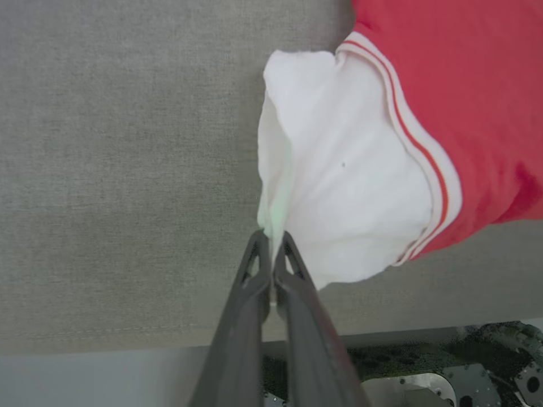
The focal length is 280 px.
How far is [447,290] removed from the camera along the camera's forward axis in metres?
0.210

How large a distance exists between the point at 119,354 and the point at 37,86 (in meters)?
0.194

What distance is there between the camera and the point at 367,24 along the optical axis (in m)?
0.186

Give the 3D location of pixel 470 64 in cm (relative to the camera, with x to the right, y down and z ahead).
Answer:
(14.0, -9.8, 18.6)

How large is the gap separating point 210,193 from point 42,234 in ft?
0.367

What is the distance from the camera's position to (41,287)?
179 mm

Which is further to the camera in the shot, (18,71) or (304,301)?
(18,71)

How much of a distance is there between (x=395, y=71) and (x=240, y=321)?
18.9 cm

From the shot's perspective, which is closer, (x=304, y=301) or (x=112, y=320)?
(x=304, y=301)

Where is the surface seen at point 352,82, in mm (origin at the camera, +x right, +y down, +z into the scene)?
(51, -77, 174)

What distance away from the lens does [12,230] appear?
6.93 inches

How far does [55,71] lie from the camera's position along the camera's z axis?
0.578 feet

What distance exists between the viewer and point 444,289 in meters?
0.209

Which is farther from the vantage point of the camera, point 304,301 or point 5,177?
point 5,177

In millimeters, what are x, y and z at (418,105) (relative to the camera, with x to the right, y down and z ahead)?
(100, -67, 185)

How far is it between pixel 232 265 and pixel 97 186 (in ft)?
0.333

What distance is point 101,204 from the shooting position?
0.585ft

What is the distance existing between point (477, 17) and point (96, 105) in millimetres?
272

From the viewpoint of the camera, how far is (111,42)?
0.178 metres

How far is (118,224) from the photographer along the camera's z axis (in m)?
0.180

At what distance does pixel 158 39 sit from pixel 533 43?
0.265 metres
